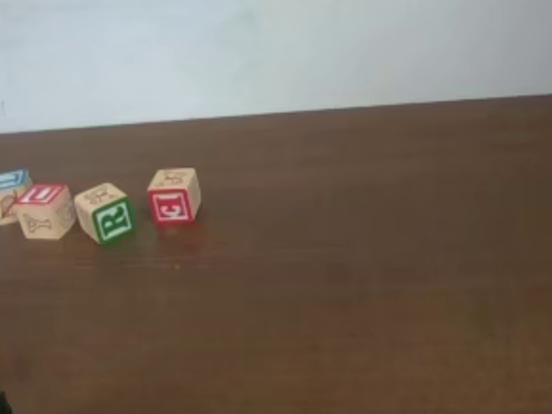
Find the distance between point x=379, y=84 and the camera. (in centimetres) Close to 61.2 centimetres.
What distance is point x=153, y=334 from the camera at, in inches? Looks like 14.5 inches.
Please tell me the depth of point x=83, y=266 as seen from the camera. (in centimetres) 43.8 centimetres, roughly.
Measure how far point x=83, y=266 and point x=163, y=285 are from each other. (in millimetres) My estimate is 69 millimetres.
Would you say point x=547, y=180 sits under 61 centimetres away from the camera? Yes
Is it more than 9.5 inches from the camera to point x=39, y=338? Yes
